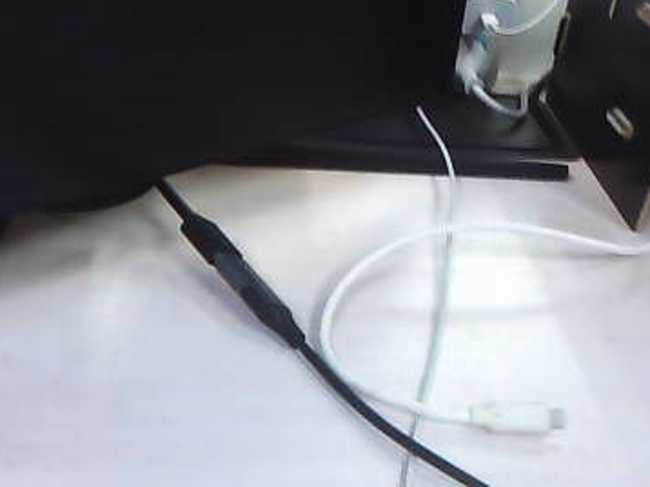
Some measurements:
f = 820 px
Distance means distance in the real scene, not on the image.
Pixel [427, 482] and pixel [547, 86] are 40.3cm apart.
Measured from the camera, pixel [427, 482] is 30.3cm away.
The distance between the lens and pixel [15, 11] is 30.8cm.
